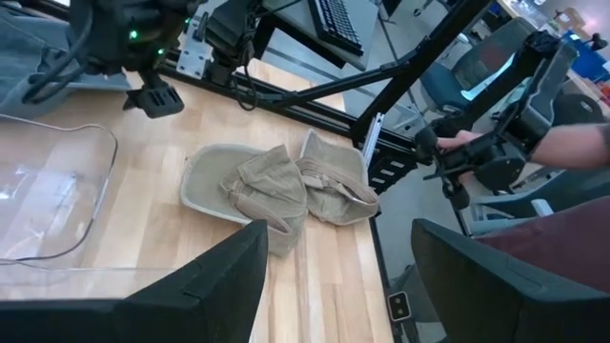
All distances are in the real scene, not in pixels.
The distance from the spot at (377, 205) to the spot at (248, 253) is 0.56 m.
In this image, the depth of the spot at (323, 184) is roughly 0.62 m.
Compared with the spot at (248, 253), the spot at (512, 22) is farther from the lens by 2.23 m.
